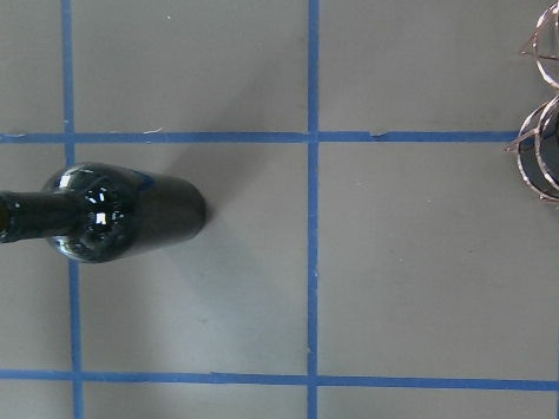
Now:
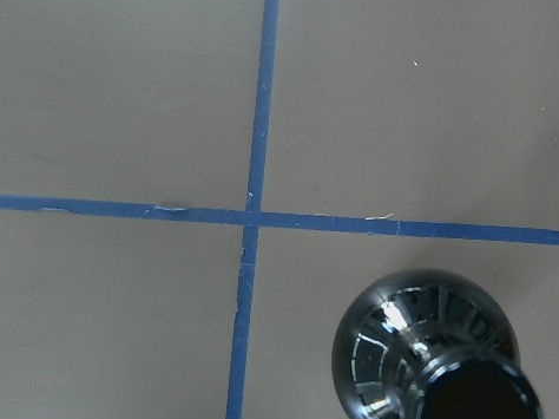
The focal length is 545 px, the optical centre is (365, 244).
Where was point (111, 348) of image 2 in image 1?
out of view
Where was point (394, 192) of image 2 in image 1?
[162, 113]
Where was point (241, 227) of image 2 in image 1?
[63, 144]
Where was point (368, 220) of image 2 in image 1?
[146, 133]
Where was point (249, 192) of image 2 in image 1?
[65, 120]
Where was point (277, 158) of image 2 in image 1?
[81, 94]
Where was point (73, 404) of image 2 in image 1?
out of view
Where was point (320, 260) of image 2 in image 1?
[116, 163]
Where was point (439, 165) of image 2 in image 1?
[191, 91]
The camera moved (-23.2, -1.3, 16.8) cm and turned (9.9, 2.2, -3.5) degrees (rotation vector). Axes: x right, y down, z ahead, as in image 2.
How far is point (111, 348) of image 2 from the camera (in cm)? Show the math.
Match in image 1: out of view, so can't triangulate
Depth ≈ 35.9 cm
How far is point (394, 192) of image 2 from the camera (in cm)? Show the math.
Match in image 1: (162, 113)
Lens distortion: small
With the camera's turn undone = (162, 113) rotated by (-9.9, -2.2, 3.5) degrees = (149, 196)
Shift in x = 149 - 394 = -245 px
Pixels from centre = 149 - 365 = -216 px
Depth = (focal length · move right - pixels from centre · move ahead) / shift = (545 · (-23.2) - (-216) · 16.8) / (-245) = (-12644 - (-3628.8)) / (-245) = -9015.2 / (-245) = 36.8 cm
